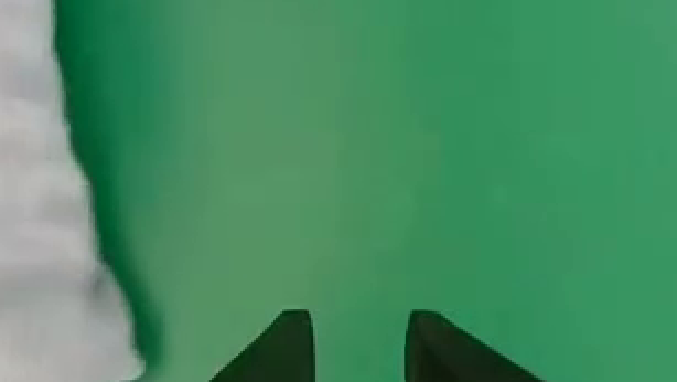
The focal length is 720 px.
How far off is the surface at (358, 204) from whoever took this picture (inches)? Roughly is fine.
roughly 10 in
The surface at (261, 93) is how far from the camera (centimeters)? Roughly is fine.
roughly 27 cm
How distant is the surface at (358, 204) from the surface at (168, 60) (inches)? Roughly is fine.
roughly 4 in
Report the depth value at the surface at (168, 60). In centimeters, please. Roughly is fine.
roughly 27 cm
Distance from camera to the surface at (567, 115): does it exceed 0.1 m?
yes
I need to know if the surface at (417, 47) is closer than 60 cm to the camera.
yes
